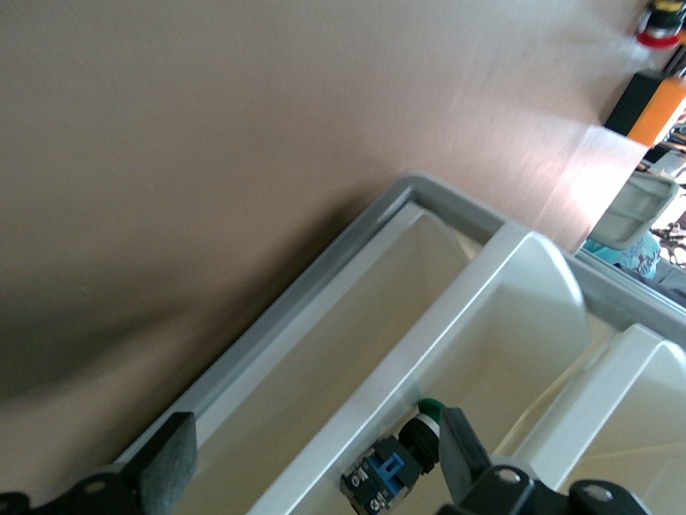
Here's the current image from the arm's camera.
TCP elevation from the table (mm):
80
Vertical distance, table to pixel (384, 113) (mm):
0
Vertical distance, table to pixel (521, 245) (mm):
89
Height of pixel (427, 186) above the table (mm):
25
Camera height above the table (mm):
127
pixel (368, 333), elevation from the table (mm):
46
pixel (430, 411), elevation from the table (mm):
99
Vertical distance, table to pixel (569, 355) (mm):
137
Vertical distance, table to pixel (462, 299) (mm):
86
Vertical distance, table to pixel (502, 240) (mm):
81
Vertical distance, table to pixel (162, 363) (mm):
0
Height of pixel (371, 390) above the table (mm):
84
